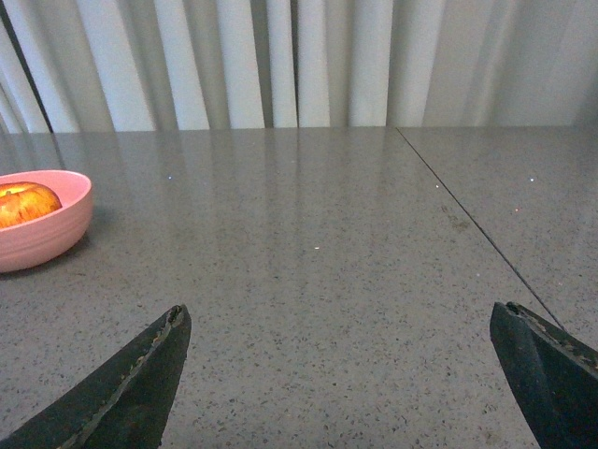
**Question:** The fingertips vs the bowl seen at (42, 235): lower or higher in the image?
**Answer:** lower

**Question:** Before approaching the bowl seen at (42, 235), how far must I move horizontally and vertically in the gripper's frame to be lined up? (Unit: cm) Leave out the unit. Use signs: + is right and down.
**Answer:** -21.4, 8.2

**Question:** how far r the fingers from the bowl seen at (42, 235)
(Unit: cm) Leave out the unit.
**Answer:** 29.0

